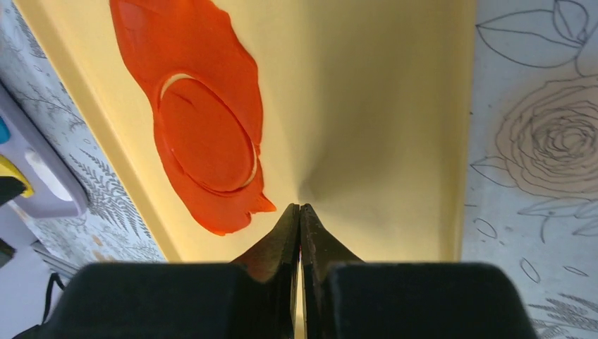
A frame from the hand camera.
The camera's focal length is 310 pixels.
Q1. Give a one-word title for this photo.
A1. Flattened

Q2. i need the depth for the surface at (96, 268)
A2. The camera is 34 mm from the surface at (96, 268).

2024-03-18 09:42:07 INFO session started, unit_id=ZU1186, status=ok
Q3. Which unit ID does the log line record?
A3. The log line records the unit ID ZU1186.

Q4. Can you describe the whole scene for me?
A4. A flat, pale yellow tray or board lies on a light cloth printed with line-drawn flowers and leaves, and a flattened orange piece with a round outline in it rests on top. Dark gripper fingers reach in from the bottom edge. At the left, part of a pale purple object is visible beside some small blue, yellow and black shapes.

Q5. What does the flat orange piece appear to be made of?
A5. Something soft like modelling dough

